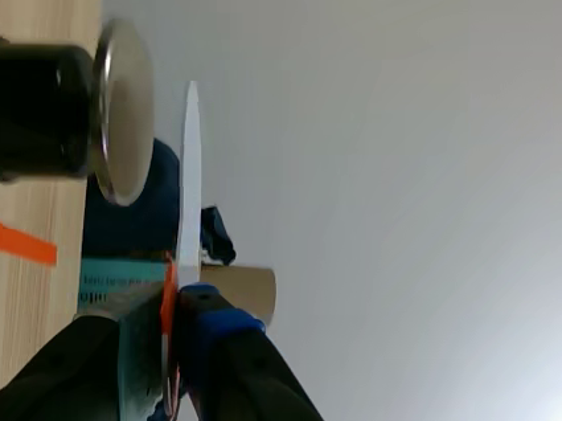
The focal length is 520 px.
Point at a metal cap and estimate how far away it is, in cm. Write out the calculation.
Pixel: (123, 109)
Edges: (119, 204), (127, 20)
Span in pixels = √((127 - 119)² + (204 - 20)²) = 184 px
Physical span ≈ 4.6 cm
Distance = focal length × physical span / span in pixels = 520 × 4.6 / 184 = 13.0 cm
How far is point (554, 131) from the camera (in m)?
0.94
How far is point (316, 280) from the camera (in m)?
1.19
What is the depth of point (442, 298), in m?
1.17
